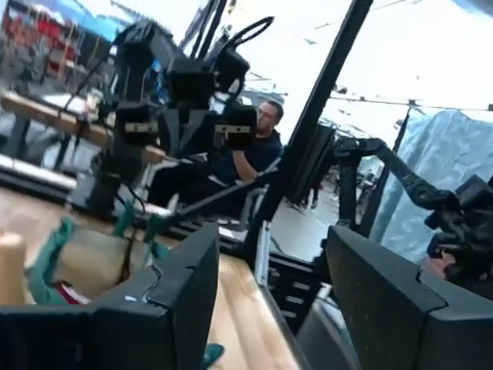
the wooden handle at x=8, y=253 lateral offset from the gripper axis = Left by 15.4 cm
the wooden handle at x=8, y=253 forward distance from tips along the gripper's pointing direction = 7.8 cm
